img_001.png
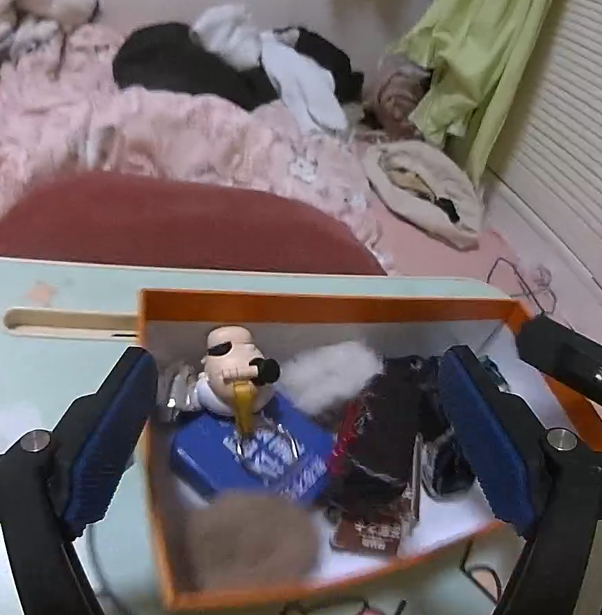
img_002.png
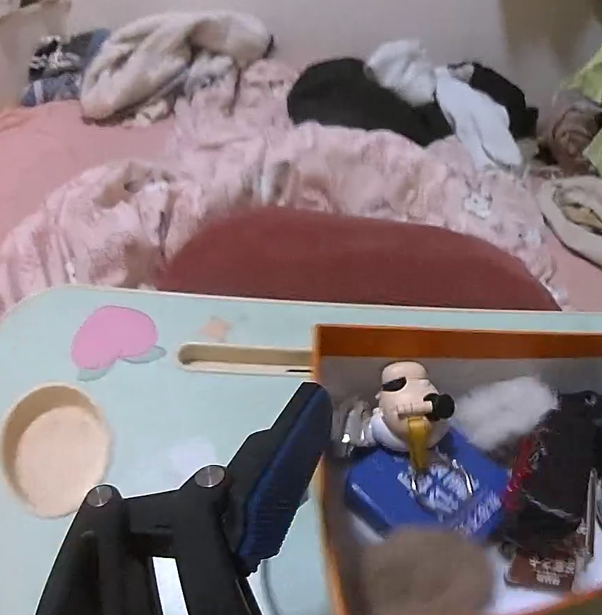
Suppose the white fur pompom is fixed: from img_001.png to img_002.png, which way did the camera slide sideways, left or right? left
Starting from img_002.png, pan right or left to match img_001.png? right
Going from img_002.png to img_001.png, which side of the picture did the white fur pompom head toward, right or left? left
